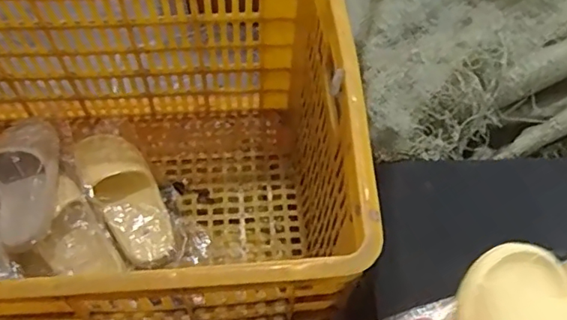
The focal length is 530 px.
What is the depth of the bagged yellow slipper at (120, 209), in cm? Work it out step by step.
Edge pixels: (92, 135), (166, 262)
Physical size parallel to the image plane ≈ 23.0 cm
Size in pixels = √((166 - 92)² + (262 - 135)²) = 147 px
Distance = focal length · physical size / size in pixels = 530 · 23.0 / 147 = 82.9 cm
